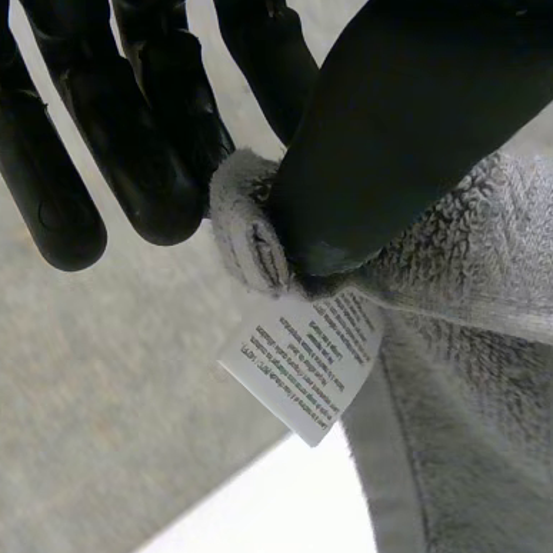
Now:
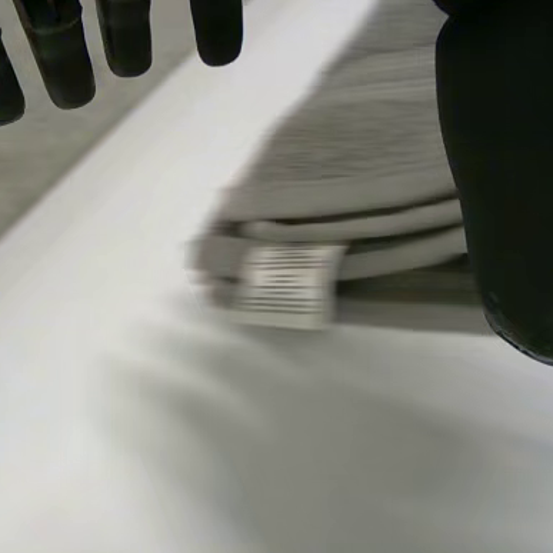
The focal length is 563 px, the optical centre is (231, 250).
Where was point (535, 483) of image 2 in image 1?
out of view
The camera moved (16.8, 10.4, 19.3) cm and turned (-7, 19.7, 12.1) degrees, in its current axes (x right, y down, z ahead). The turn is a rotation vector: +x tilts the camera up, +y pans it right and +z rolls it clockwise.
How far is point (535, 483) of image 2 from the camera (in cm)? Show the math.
Match in image 1: out of view, so can't triangulate
Depth by eye ≈ 15.5 cm
